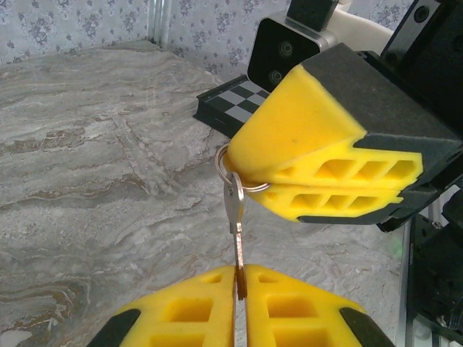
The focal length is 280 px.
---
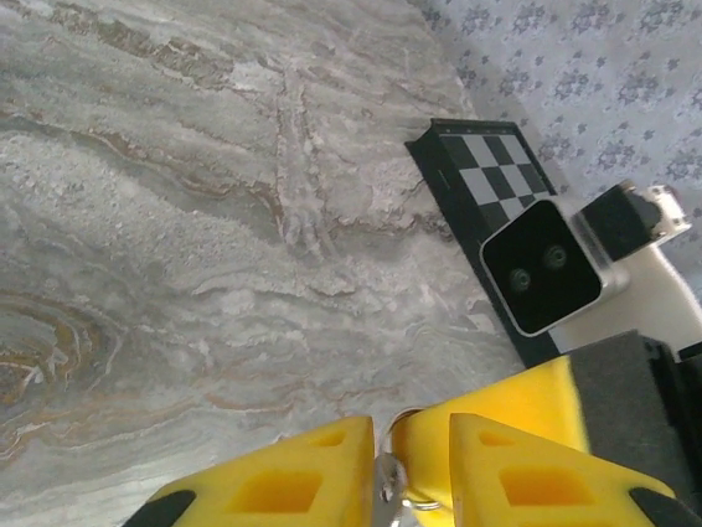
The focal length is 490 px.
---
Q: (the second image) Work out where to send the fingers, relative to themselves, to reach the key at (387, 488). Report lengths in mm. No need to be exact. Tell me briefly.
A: 4mm to the left, 14mm down and 1mm forward, gripper frame.
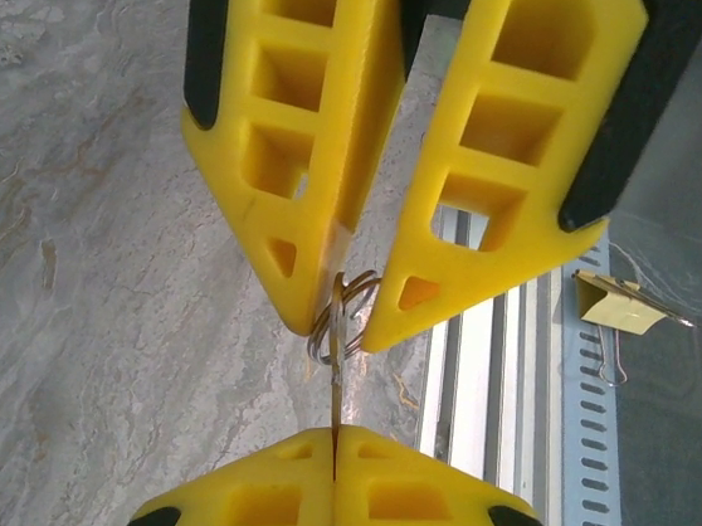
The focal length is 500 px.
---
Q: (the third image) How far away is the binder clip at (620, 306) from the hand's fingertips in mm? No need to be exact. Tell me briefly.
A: Close to 276mm.
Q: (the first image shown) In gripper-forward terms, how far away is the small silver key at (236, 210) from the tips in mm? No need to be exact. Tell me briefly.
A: Approx. 7mm.
